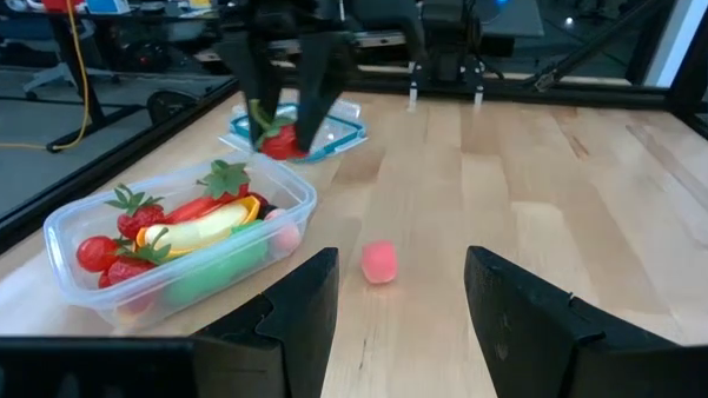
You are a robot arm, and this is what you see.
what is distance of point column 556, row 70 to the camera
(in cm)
58.9 centimetres.

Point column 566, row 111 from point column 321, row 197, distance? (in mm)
440 millimetres.

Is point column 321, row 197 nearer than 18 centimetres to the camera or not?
Nope.

